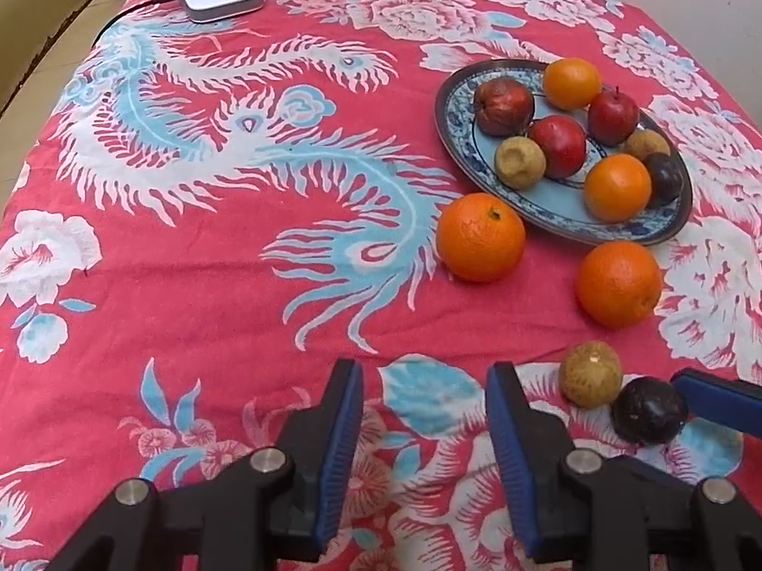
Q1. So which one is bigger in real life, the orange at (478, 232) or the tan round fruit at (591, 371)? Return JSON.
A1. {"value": "orange"}

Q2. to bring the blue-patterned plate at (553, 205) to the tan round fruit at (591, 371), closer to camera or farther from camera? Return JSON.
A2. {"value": "closer"}

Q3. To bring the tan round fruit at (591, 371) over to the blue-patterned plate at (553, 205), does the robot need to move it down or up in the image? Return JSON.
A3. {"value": "up"}

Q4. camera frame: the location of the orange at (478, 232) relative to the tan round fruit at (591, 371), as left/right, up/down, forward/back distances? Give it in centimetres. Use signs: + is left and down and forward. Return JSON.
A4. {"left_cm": 3.6, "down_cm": -4.7, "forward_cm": 2.1}

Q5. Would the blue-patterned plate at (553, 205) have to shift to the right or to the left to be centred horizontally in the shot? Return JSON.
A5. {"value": "left"}

